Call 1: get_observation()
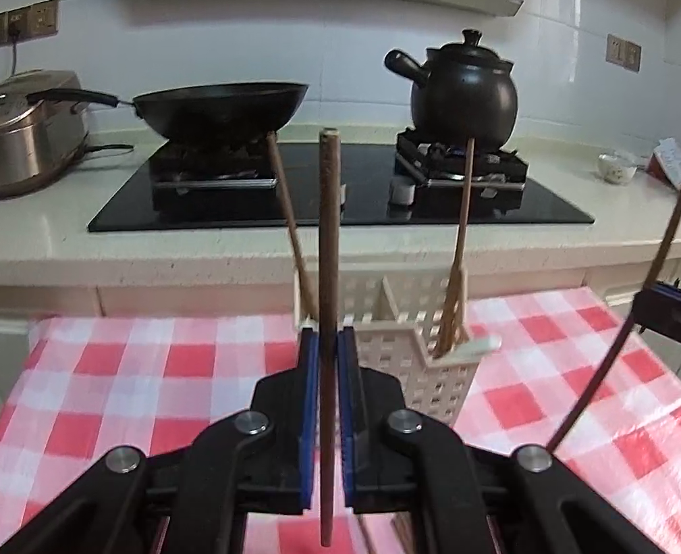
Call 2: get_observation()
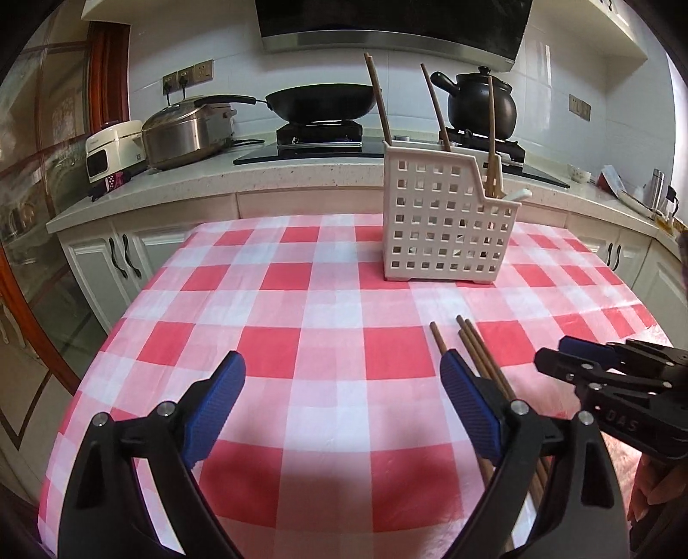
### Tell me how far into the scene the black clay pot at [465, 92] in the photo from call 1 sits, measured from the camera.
641 mm

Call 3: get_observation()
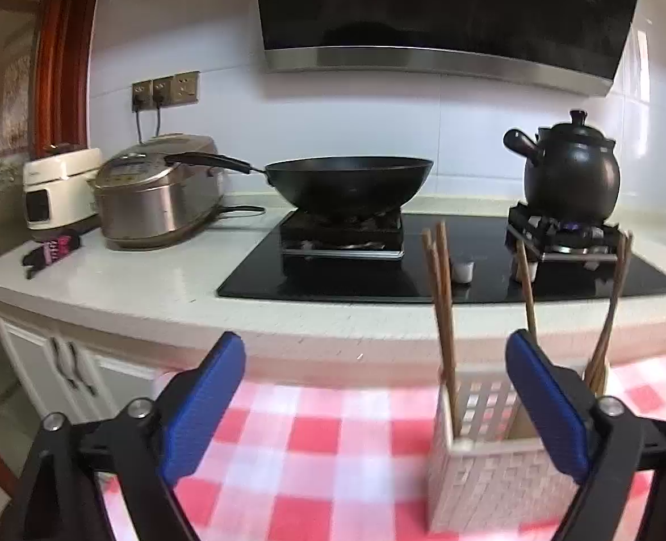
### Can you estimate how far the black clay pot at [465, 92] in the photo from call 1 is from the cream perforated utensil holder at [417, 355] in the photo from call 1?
526 mm

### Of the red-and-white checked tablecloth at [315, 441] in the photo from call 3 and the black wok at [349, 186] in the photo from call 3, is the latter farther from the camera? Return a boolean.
true

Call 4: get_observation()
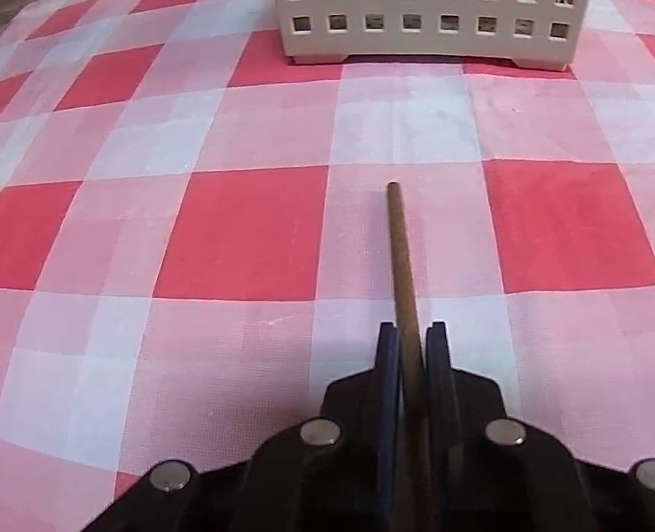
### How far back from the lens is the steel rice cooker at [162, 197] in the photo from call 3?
624 mm

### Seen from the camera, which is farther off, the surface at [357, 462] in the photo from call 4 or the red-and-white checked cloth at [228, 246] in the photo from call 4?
the red-and-white checked cloth at [228, 246] in the photo from call 4

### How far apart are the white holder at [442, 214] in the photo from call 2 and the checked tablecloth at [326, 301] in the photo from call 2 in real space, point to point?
147 mm

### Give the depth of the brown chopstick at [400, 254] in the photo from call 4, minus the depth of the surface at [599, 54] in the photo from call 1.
-822 mm

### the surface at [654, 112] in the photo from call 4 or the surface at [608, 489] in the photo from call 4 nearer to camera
the surface at [608, 489] in the photo from call 4

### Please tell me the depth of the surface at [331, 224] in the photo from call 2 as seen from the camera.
432 mm

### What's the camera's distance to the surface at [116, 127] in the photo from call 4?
216 mm

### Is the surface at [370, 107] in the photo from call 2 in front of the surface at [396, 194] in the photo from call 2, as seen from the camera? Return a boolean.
false

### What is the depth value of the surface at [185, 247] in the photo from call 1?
472 mm

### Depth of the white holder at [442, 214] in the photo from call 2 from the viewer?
244 mm

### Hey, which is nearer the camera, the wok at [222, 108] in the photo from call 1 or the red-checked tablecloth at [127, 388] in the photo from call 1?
the red-checked tablecloth

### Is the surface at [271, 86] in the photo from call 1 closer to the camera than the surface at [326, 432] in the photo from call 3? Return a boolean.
false

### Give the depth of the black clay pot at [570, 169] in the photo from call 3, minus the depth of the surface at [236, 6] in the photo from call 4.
222 mm

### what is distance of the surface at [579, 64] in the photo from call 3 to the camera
585 mm

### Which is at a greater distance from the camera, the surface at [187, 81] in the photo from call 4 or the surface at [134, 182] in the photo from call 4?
the surface at [187, 81] in the photo from call 4

